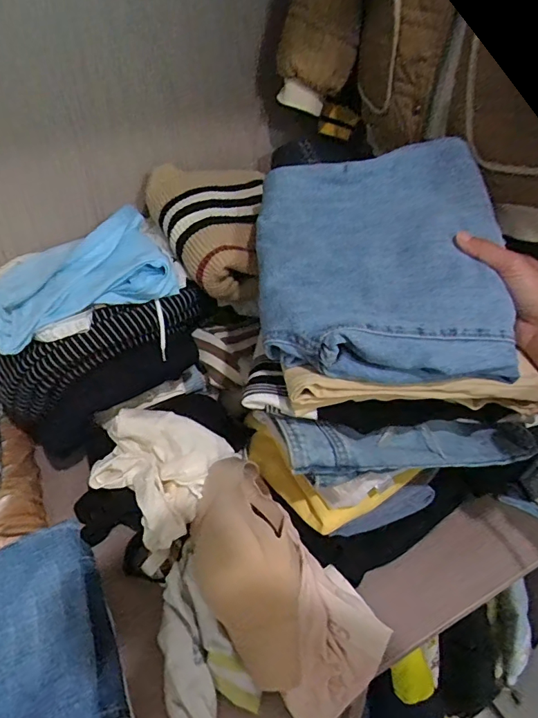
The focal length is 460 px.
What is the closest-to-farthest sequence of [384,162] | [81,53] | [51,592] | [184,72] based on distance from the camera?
[51,592] < [384,162] < [81,53] < [184,72]

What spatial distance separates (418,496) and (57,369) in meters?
0.423

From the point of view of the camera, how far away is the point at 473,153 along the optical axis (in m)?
0.483

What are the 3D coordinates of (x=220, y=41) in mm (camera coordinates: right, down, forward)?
(-60, -393, 571)

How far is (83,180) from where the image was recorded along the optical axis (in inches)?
23.30

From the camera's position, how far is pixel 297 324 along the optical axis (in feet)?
1.172

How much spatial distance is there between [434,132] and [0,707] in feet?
2.206

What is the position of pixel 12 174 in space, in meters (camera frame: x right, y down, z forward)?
(-0.309, -0.222, 0.554)

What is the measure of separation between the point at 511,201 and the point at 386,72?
0.202 m

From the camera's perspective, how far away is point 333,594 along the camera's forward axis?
1.458 ft

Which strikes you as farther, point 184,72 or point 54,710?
point 184,72

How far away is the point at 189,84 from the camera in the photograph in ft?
1.939

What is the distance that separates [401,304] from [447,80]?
0.899ft

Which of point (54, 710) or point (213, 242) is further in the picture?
point (213, 242)

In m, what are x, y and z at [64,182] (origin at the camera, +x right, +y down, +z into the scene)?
(-0.258, -0.223, 0.583)

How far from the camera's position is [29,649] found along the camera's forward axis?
1.246 feet

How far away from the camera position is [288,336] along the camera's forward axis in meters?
0.363

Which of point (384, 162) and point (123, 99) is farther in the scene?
point (123, 99)

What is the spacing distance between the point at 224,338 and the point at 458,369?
36.2cm

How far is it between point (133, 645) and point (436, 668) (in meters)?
0.632

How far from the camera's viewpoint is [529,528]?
1.760 ft

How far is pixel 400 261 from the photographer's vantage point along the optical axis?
1.399 feet

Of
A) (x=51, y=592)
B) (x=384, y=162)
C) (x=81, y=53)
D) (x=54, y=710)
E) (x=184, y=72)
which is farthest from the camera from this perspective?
(x=184, y=72)
